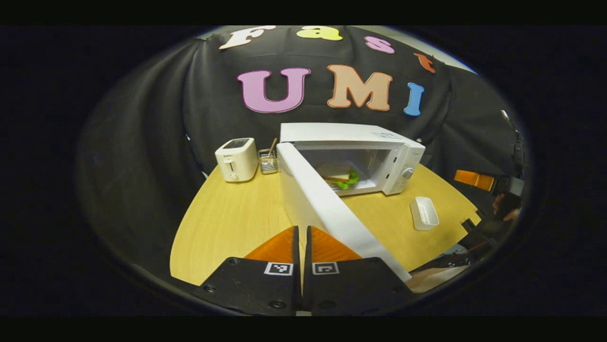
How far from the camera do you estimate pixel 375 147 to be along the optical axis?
0.34 metres

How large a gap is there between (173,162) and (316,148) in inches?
25.11

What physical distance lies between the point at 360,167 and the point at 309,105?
1.220 feet

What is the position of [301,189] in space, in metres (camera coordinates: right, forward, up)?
(-0.003, 0.191, -0.023)

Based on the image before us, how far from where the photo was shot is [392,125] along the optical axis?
68.8 centimetres

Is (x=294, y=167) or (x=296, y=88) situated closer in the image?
(x=294, y=167)

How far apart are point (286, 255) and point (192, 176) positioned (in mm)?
795

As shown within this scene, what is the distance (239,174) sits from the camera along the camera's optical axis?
0.53m

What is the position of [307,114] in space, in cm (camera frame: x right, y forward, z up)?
(1.4, 63.0, 30.0)

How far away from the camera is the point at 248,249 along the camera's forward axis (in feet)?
0.98

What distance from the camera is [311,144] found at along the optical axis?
31.4 cm

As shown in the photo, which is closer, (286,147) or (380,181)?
(286,147)

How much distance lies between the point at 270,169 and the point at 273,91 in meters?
0.39

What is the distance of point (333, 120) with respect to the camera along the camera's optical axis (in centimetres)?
65.2

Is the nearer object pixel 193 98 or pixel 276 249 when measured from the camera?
pixel 276 249

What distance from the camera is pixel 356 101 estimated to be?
0.60 m

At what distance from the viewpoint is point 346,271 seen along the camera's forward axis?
6.4cm
